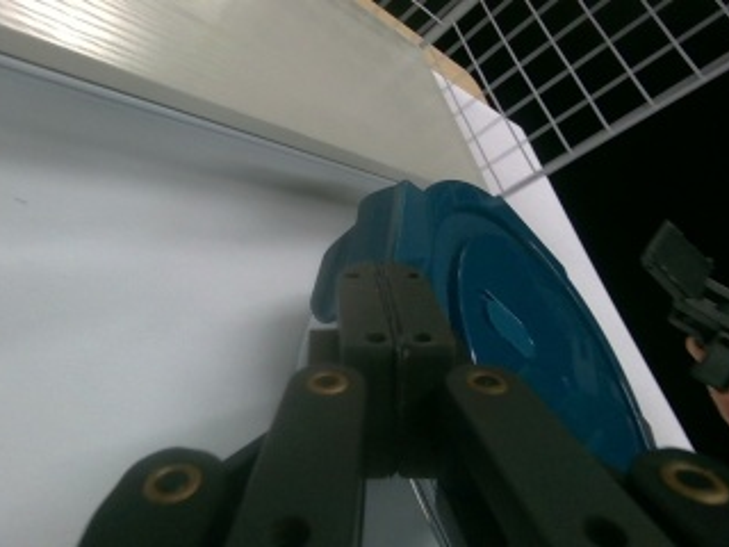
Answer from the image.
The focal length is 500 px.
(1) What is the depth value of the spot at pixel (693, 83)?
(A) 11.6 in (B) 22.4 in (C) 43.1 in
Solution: A
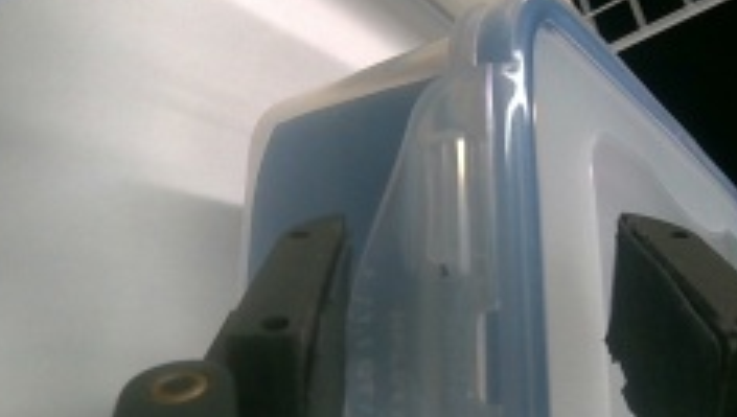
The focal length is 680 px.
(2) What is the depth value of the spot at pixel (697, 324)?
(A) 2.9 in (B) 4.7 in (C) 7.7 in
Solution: A
